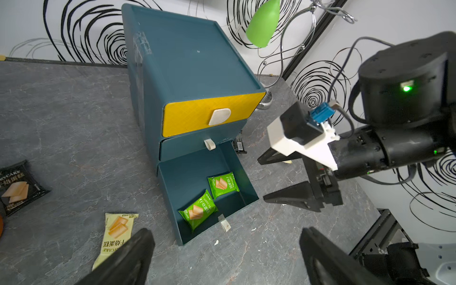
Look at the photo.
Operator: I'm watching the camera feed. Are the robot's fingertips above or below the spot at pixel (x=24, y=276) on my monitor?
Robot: Above.
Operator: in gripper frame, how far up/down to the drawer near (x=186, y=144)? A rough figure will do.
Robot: Down: 4 cm.
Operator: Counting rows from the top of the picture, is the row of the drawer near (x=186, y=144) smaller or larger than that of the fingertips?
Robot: Smaller.
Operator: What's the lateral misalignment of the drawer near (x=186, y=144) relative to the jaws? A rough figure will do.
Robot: Left: 7 cm.
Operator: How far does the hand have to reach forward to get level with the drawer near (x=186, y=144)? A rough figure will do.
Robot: 20 cm.
